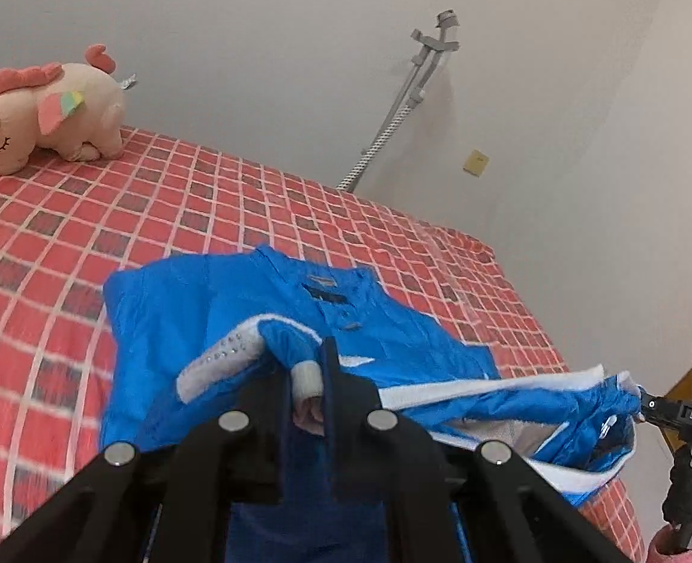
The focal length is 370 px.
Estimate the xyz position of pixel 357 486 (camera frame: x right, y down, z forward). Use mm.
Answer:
(3, 43, 70)

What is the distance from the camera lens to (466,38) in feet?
3.241

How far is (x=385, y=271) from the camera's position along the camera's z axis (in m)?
0.640

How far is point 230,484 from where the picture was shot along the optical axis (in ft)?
0.217

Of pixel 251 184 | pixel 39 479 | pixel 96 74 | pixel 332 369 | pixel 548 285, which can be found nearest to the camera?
pixel 332 369

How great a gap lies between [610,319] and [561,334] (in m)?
0.240

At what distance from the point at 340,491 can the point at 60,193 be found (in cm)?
51.1

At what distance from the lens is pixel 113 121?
0.461m

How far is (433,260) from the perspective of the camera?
78.2 cm

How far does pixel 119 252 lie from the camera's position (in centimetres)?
36.7

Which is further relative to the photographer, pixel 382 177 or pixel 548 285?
pixel 548 285

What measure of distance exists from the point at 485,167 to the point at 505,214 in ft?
0.903

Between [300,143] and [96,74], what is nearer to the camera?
[96,74]

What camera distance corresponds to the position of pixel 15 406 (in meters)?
0.186

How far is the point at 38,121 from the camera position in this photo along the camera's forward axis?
13.02 inches

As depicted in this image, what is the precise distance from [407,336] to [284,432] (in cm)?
43.5

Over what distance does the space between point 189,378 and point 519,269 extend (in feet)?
5.804

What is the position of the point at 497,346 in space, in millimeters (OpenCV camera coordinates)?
(281, 121, 637)

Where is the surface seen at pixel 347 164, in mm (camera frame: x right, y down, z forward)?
(11, -388, 1200)

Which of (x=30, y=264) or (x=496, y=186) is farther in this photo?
(x=496, y=186)

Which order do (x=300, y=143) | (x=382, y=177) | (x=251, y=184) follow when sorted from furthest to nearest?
(x=382, y=177) → (x=300, y=143) → (x=251, y=184)

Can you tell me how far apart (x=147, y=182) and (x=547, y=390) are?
0.570 m

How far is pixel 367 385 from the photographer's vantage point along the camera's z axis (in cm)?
9.9
